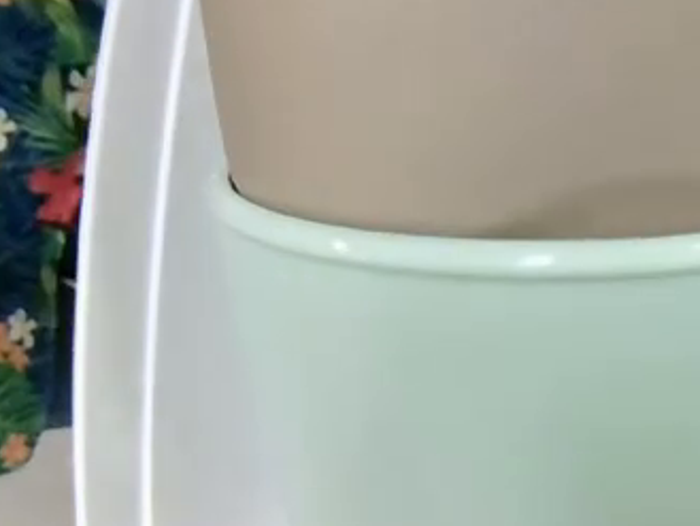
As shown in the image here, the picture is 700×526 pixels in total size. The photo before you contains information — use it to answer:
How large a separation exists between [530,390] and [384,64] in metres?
0.030

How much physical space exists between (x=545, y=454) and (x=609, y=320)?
0.015 metres

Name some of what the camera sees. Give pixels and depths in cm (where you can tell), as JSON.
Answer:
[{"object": "white basket wall", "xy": [130, 269]}, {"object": "mint cup", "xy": [556, 463], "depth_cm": 6.8}]

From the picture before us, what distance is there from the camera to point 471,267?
0.060 metres

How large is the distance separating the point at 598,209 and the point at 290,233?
0.026 metres

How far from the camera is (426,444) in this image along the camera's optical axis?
7.0 centimetres

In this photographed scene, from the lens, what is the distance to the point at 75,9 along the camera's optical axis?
0.551m

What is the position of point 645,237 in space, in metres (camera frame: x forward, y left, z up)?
(0.061, -0.025, 0.002)

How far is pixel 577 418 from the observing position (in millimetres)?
66

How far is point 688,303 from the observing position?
61 mm

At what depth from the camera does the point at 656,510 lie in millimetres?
71

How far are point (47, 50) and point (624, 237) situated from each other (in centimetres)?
55.8

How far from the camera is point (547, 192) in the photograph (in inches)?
2.37

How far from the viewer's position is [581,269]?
6.0 centimetres

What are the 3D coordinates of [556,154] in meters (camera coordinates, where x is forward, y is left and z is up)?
(0.059, -0.016, 0.009)
